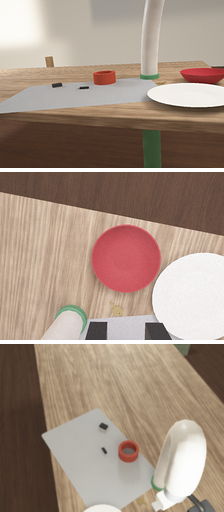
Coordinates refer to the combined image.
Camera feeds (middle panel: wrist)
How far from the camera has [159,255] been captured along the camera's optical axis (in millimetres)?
395

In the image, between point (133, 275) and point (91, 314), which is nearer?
point (133, 275)

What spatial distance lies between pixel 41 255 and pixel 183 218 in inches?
33.31

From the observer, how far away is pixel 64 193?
1.040m

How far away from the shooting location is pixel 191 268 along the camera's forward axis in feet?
1.411

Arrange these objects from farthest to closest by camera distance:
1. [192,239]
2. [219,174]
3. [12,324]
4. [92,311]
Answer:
[219,174], [12,324], [92,311], [192,239]

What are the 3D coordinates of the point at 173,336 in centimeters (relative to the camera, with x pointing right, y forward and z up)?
(17.3, 47.6, -22.5)

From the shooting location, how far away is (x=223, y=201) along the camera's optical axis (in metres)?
0.968

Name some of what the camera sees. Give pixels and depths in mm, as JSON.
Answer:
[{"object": "plate", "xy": [191, 297], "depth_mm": 448}, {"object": "key", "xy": [116, 309], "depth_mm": 474}, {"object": "bowl", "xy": [126, 258], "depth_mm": 446}]

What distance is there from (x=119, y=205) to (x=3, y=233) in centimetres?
69.8

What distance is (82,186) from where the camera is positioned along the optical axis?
3.356 feet

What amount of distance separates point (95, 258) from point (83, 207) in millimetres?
708

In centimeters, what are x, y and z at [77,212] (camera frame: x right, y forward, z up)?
(-8.8, 44.0, 11.4)

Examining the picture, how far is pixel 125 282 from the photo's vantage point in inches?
17.27

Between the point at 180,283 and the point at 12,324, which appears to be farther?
the point at 12,324

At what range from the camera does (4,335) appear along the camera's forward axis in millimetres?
526

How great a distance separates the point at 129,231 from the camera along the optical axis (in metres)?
0.414

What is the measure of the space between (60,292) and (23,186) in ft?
2.895
